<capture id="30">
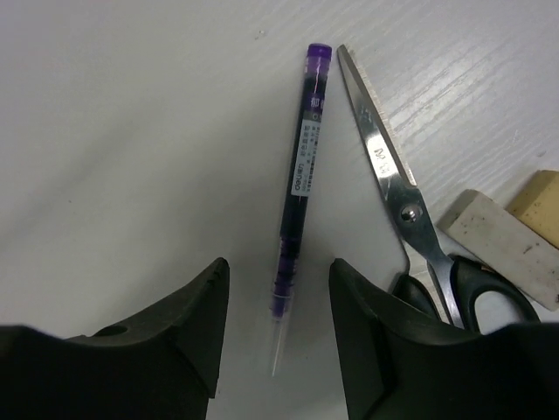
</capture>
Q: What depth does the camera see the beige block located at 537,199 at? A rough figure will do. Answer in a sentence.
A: The estimated depth of the beige block located at 537,199 from the camera is 127 mm.
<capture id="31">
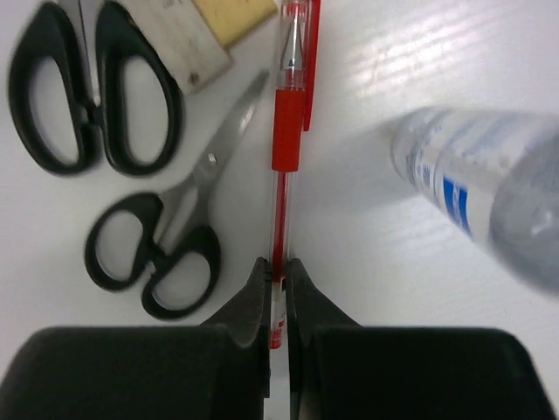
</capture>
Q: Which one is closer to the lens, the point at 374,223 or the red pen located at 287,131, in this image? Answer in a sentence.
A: From the camera's viewpoint, the closer of the point at 374,223 and the red pen located at 287,131 is the red pen located at 287,131.
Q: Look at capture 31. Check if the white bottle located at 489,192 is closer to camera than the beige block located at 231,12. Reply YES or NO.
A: YES
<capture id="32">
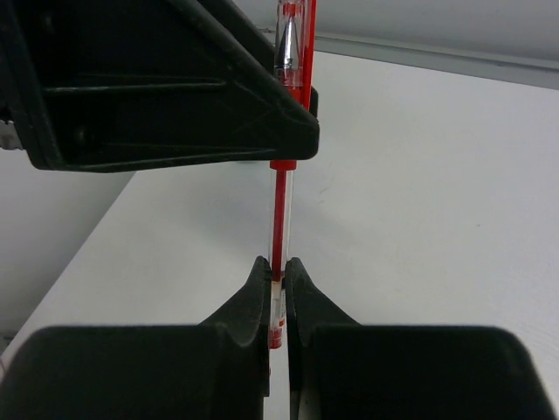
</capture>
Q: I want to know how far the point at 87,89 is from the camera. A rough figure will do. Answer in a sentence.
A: The point at 87,89 is at a depth of 97 mm.
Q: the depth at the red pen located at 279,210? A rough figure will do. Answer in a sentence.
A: The red pen located at 279,210 lies at roughly 130 mm from the camera.
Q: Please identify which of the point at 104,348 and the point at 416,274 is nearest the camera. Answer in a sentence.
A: In the comparison between the point at 104,348 and the point at 416,274, the closer to the camera is the point at 104,348.
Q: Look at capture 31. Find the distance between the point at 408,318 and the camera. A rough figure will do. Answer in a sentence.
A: Judging by eye, the point at 408,318 is 158 mm from the camera.
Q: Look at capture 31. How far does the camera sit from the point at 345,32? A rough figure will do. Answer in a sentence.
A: The range from the camera to the point at 345,32 is 120 mm.
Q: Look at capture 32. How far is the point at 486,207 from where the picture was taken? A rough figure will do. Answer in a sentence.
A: The point at 486,207 is at a depth of 355 mm.
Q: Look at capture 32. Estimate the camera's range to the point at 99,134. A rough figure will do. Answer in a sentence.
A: From where the picture was taken, the point at 99,134 is about 106 mm away.
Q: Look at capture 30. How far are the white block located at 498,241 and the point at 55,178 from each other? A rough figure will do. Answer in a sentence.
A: The vector from the white block located at 498,241 to the point at 55,178 has a length of 193 mm.
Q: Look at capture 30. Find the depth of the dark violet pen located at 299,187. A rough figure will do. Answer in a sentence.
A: The dark violet pen located at 299,187 is at a depth of 141 mm.
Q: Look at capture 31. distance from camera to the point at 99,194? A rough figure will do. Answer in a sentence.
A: The point at 99,194 has a depth from the camera of 145 mm.
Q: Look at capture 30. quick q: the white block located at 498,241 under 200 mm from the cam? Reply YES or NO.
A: YES
